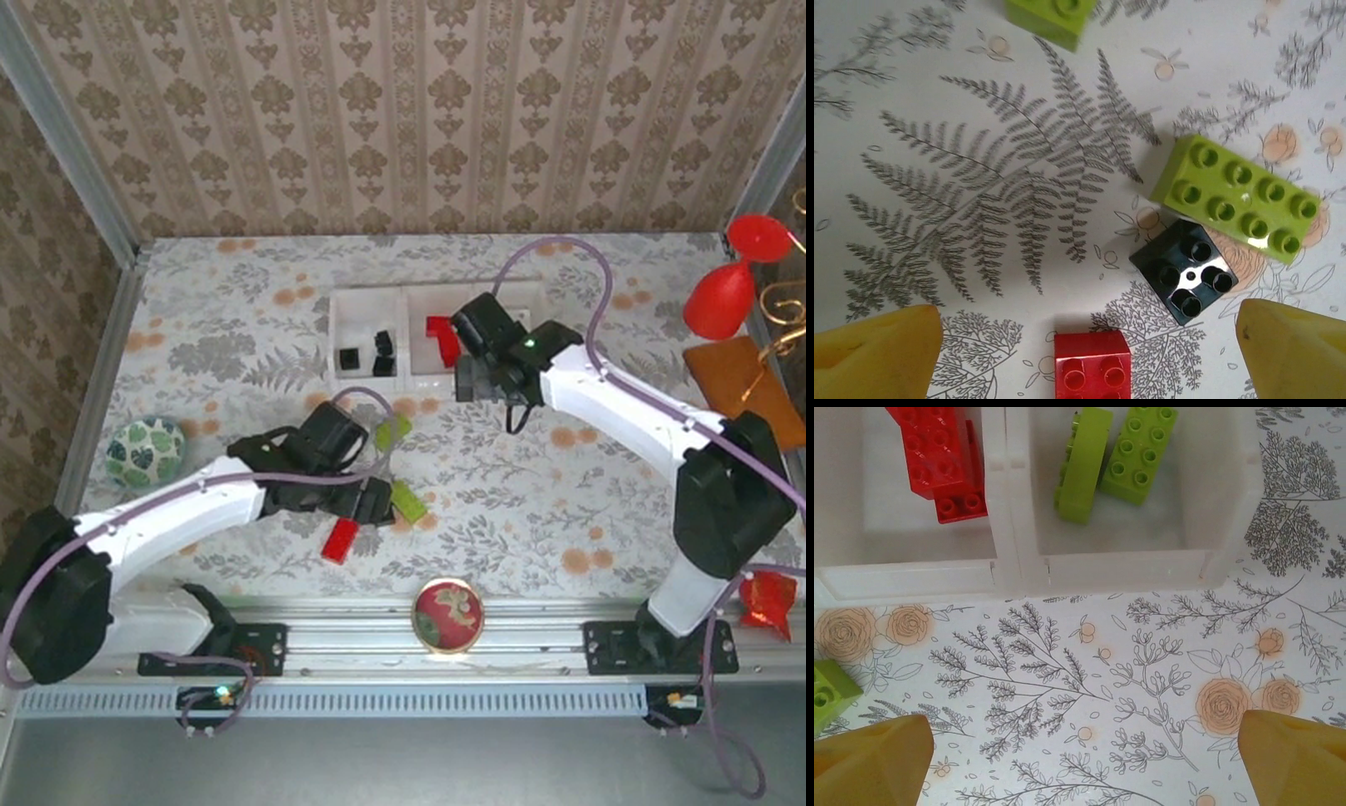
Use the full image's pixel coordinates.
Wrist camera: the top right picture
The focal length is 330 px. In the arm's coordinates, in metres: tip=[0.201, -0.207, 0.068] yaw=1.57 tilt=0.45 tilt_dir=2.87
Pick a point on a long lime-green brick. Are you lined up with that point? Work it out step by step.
Long lime-green brick: pixel (1237, 200)
Where the gripper would land: (1073, 273)
Gap right in the picture ≈ 0.066 m
Gap up in the picture ≈ 0.032 m
Picture right, in the arm's axes = (cos(yaw), sin(yaw)) = (cos(1.57), sin(1.57)) = (0.001, 1.000)
Picture up, in the arm's axes = (-sin(yaw), cos(yaw)) = (-1.000, 0.001)
Move = gap right × picture right + gap up × picture up = 0.066 × (0.001, 1.000) + 0.032 × (-1.000, 0.001) = (-0.032, 0.066) m
New position = tip + move = (0.201, -0.207) + (-0.032, 0.066) = (0.169, -0.141) m
Length of the move = √((-0.032)² + 0.066²) = 0.073 m
Lined up (within 0.02 m)? 0.073 ≥ 0.02, so no
